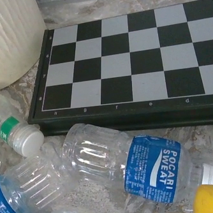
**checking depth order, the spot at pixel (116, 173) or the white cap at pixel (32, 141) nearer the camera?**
spot at pixel (116, 173)

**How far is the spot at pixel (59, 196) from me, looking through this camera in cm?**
27.4

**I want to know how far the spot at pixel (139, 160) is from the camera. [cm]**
24.5

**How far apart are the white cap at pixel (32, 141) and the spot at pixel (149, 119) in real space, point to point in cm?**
14.8

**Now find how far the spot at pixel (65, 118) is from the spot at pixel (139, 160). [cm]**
11.2

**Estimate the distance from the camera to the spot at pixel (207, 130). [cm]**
31.5

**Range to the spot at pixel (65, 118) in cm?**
31.3

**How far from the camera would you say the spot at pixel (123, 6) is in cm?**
46.4

